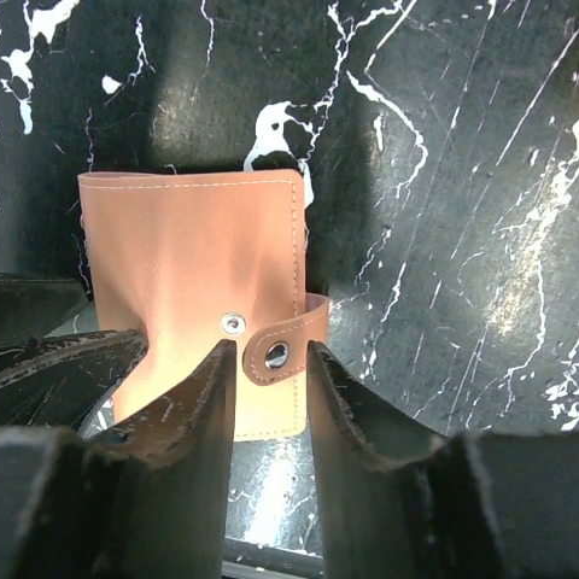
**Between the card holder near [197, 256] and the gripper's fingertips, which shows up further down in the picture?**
The gripper's fingertips.

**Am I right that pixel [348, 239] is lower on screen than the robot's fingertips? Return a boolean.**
False.

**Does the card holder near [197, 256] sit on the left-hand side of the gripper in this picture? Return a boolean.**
True

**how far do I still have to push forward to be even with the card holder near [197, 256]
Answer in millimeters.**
28 mm.

